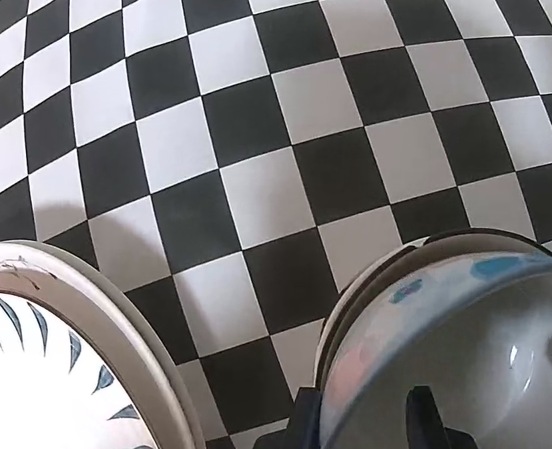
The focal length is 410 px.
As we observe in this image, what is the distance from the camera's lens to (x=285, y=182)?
20.7cm

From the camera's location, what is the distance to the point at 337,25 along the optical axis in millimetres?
216

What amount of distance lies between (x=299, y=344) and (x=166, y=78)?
0.161 m

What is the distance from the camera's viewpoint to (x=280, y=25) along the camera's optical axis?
21.7 centimetres

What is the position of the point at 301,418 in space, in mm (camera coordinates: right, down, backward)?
(5, 48, -94)

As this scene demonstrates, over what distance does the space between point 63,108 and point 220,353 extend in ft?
0.559

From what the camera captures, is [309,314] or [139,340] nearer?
[139,340]

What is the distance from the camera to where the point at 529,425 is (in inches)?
4.89

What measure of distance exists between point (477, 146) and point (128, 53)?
8.18 inches

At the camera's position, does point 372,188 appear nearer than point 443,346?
No

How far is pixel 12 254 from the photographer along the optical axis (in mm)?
168

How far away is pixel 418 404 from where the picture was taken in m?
0.094

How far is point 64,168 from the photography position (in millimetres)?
214

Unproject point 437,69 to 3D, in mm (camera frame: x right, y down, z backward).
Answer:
(88, -93, -212)

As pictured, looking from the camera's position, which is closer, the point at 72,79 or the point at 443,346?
the point at 443,346

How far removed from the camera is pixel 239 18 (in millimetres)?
218

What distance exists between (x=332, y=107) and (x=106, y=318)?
0.493 feet
